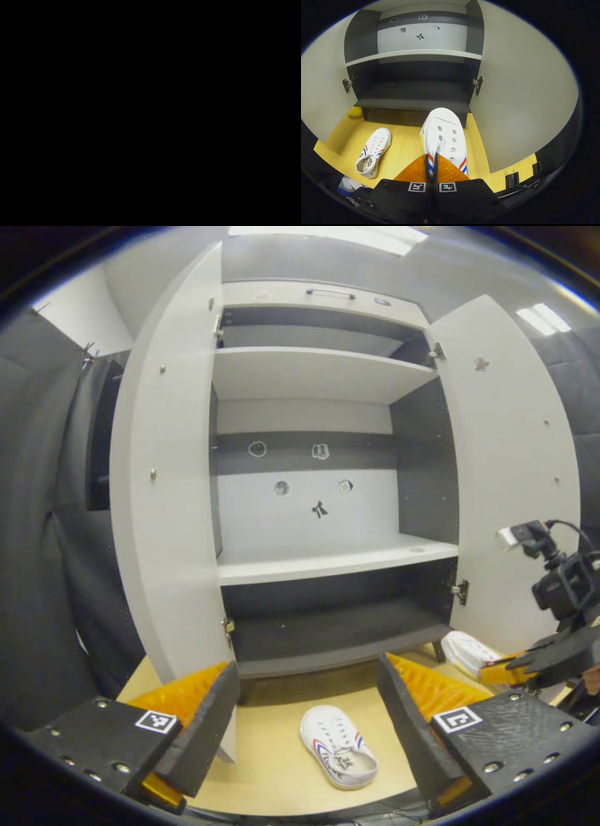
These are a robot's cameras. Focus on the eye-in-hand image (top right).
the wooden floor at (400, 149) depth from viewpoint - 28.5 cm.
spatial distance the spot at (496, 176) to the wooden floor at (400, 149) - 37.0 cm.
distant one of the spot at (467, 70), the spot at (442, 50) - The spot at (467, 70).
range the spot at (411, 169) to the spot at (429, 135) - 6.8 cm.
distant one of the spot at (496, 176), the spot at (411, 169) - The spot at (496, 176).
